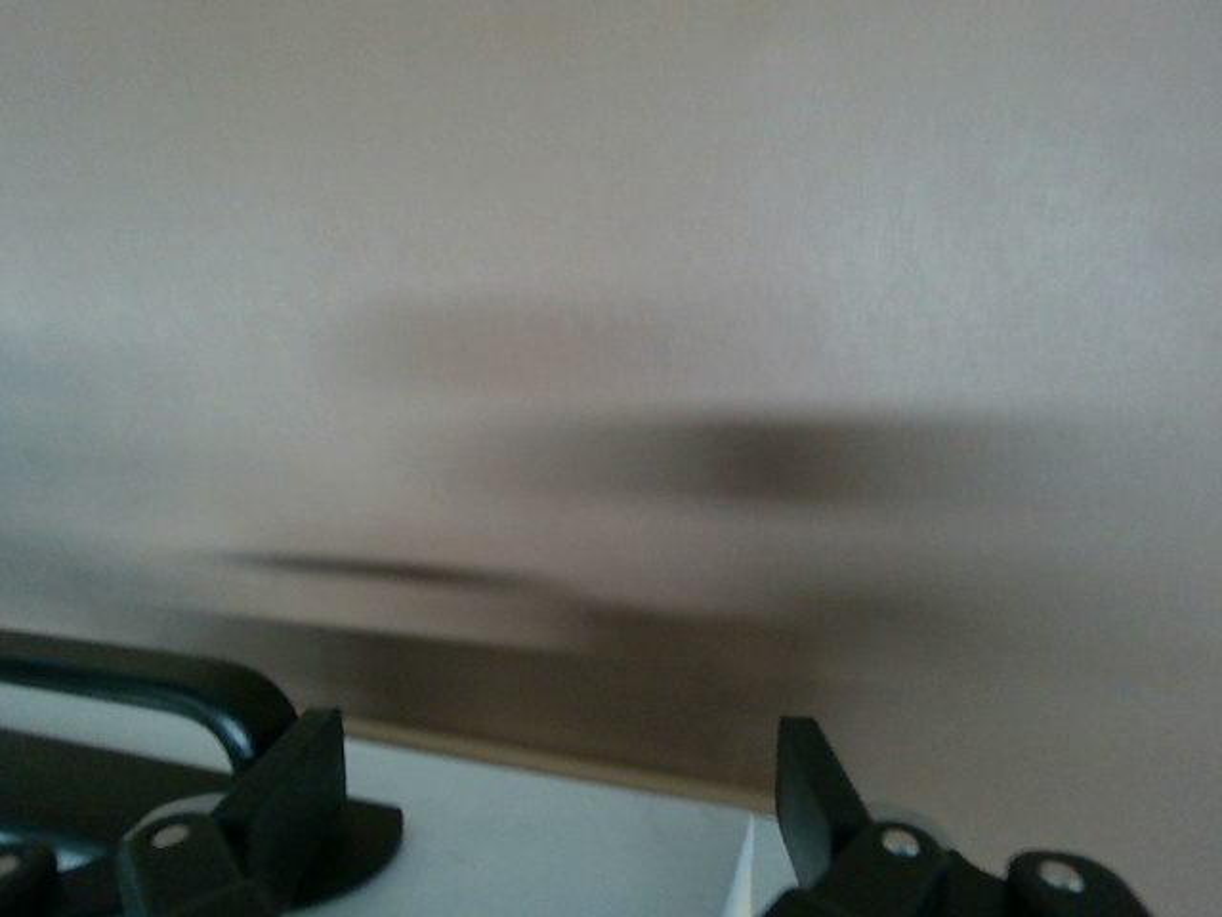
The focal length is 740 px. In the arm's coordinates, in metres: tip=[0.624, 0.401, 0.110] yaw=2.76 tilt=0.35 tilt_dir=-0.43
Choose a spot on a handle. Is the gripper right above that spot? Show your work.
Handle: at (226, 698)
Going straight down, the gripper lands at: (688, 596)
Offset right in the picture ≈ -0.093 m
Offset up in the picture ≈ -0.003 m
Picture right, in the arm's axes = (cos(yaw), sin(yaw)) = (cos(2.76), sin(2.76)) = (-0.928, 0.372)
Picture up, in the arm's axes = (-sin(yaw), cos(yaw)) = (-0.372, -0.928)
Move = offset right · picture right + offset up · picture up = -0.093 · (-0.928, 0.372) + (-0.003) · (-0.372, -0.928) = (0.087, -0.032) m
Target = tip + move = (0.624, 0.401) + (0.087, -0.032) = (0.711, 0.369) m
Length of the move = √(0.087² + (-0.032)²) = 0.093 m
Lined up (within 0.02 m)? 0.093 ≥ 0.02, so no
